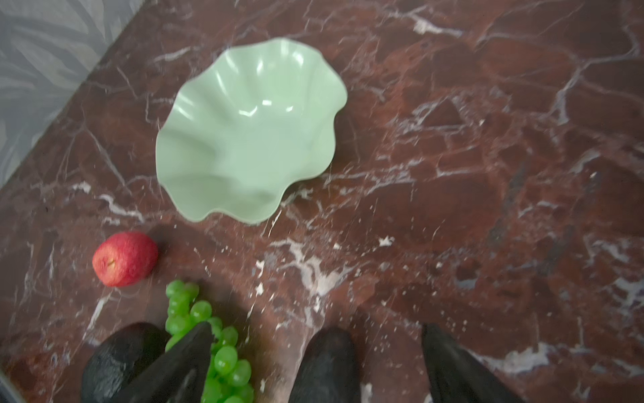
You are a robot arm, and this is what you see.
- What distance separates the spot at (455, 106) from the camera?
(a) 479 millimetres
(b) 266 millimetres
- b
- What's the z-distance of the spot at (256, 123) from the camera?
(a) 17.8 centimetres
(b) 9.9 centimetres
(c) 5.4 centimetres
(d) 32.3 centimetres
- d
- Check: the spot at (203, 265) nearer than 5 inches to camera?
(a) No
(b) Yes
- a
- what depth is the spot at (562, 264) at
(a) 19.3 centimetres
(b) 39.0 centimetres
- a
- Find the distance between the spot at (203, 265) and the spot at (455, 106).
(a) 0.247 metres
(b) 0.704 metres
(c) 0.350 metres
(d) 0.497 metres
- c
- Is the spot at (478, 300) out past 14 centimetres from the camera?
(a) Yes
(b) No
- a
